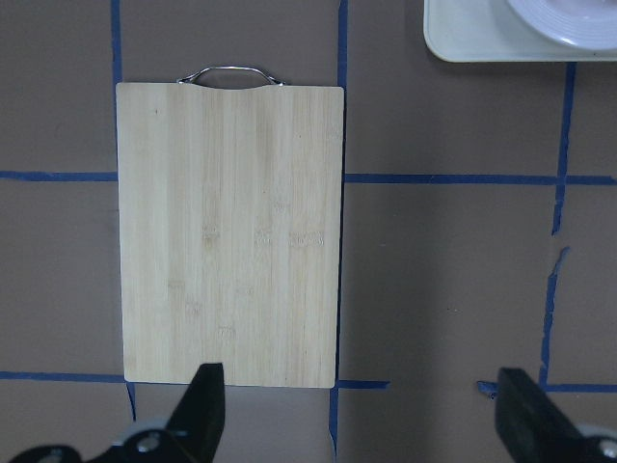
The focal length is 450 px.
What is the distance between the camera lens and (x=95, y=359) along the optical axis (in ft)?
1.724

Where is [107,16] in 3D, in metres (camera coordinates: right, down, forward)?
(-0.215, -0.229, 0.472)

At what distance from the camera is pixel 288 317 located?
1.655 ft

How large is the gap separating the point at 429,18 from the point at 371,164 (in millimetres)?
159

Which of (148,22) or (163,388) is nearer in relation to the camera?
(148,22)

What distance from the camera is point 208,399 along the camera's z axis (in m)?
0.129

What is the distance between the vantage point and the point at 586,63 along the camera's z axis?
0.466 m

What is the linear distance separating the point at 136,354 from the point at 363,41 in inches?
16.89

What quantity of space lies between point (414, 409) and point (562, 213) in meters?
0.277

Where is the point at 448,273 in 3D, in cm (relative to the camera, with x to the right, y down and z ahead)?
(15.4, 4.5, 49.9)

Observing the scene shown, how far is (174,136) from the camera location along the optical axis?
48.1 cm

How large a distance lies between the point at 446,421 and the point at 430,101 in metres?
0.365

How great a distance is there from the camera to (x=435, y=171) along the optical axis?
485 millimetres

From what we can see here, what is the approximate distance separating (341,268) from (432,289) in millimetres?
104

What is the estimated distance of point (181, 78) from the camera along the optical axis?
0.479 m

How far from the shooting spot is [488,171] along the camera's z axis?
1.585 ft

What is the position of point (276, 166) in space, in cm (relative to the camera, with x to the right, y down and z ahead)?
(-3.8, -7.2, 48.3)

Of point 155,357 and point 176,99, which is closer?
point 176,99

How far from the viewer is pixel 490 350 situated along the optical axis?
20.04 inches

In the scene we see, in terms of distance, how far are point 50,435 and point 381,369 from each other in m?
0.408
